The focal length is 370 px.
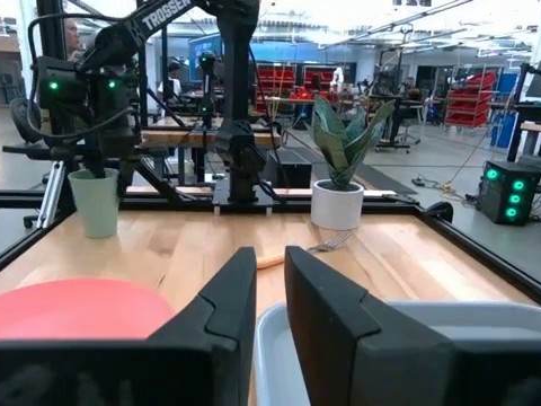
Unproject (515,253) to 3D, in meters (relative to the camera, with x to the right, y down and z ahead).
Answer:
(1.756, 0.361, 2.774)

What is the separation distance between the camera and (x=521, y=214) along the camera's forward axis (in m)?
3.316

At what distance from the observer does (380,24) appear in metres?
5.476

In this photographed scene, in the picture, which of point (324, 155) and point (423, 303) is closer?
point (423, 303)

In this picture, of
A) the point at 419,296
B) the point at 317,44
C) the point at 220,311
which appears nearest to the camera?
the point at 220,311

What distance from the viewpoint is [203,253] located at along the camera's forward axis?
58.2cm

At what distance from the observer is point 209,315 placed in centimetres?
6.4

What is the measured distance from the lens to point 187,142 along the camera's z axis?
6.848 feet

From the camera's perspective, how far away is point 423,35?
5.538 m

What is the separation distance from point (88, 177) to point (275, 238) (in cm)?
35.1

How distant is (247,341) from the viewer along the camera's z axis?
0.242 ft

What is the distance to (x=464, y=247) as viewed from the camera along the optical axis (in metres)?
0.646

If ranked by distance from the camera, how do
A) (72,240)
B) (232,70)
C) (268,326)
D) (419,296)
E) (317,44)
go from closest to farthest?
(268,326) → (419,296) → (72,240) → (232,70) → (317,44)

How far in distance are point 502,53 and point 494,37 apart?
0.819ft

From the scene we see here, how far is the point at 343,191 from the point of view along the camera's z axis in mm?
729

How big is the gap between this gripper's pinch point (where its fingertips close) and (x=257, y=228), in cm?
59.0

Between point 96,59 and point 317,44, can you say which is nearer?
point 96,59

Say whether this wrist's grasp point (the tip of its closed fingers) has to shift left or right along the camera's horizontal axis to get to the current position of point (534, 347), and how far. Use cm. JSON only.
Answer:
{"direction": "right", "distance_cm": 2.4}

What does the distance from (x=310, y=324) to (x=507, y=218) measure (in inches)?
151.37

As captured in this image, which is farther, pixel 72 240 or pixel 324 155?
pixel 324 155

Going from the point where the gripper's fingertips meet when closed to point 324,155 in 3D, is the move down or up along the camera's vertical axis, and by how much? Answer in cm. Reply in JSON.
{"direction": "up", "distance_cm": 10.9}

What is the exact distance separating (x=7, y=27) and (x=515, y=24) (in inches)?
269.37

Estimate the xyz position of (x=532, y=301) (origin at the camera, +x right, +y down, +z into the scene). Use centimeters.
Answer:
(33.7, 12.8, 50.0)

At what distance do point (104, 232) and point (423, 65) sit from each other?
19.838 feet

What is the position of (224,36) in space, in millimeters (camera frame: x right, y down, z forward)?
(-87, -314, 682)

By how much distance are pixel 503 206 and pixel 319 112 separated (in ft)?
10.686

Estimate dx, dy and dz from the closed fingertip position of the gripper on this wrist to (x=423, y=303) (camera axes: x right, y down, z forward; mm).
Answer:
(169, 94, 312)
